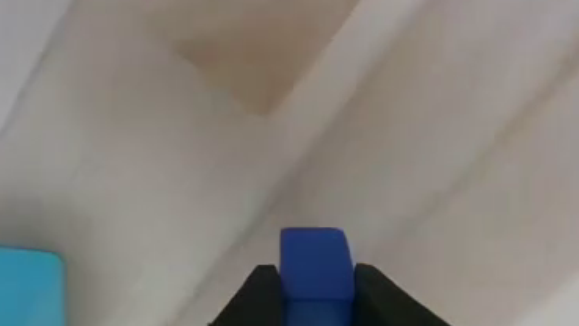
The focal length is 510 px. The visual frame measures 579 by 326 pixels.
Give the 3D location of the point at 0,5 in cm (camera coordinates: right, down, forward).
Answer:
(-6.4, -3.5, 11.3)

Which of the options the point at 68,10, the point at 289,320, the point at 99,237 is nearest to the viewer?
the point at 289,320

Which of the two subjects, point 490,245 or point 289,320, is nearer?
point 289,320

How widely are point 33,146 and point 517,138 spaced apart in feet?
0.400

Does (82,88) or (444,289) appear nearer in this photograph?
(82,88)

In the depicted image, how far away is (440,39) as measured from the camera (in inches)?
4.78

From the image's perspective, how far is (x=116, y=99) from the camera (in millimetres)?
122

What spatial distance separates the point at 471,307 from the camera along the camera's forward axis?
151mm

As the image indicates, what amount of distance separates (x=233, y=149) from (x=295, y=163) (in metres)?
0.016

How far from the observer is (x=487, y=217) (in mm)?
139

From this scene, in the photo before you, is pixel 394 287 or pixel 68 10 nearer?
pixel 394 287

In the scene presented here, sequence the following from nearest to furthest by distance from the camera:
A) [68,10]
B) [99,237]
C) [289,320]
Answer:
1. [289,320]
2. [68,10]
3. [99,237]

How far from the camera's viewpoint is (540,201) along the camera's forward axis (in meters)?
0.139

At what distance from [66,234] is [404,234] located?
0.092 meters

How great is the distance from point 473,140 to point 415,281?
1.73 inches

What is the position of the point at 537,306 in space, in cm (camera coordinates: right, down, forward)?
(7.5, 4.3, 15.2)

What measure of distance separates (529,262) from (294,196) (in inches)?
2.82

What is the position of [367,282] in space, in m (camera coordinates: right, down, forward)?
(0.014, 0.022, 0.092)

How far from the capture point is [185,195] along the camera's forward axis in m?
0.132

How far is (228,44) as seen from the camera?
119 millimetres

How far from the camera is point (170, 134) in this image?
0.414 feet

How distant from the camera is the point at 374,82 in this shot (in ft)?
0.407
